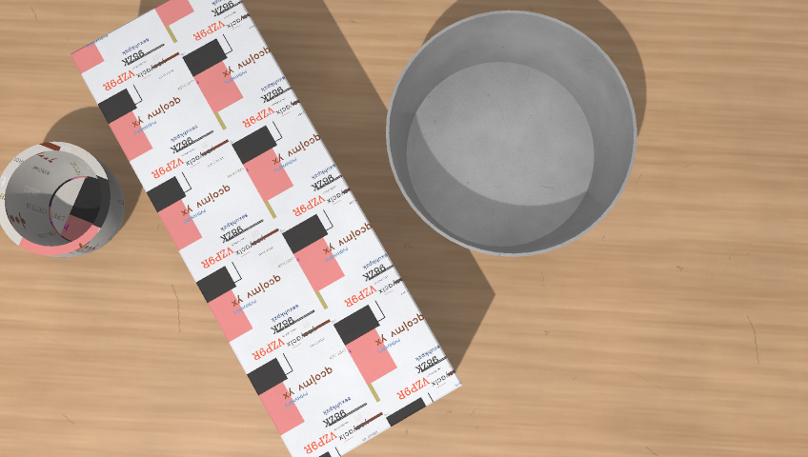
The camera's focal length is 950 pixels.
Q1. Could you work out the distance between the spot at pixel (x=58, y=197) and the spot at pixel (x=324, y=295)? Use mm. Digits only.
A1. 194

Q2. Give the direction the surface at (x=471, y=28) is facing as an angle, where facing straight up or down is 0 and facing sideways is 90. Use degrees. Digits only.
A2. 83

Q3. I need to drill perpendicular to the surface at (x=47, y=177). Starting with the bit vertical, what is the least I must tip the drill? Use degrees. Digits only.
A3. 79

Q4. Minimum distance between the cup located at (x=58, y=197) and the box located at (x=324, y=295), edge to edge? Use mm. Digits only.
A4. 20

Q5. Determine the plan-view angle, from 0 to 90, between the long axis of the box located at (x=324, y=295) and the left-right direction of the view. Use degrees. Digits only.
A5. 60

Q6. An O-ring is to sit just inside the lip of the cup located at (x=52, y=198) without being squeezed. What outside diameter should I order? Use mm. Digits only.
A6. 51

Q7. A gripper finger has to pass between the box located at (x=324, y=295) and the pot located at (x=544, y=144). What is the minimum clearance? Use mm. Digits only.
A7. 23

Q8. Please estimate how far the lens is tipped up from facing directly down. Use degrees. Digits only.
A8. 6

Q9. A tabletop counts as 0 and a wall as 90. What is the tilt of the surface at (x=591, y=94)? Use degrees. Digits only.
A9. 81

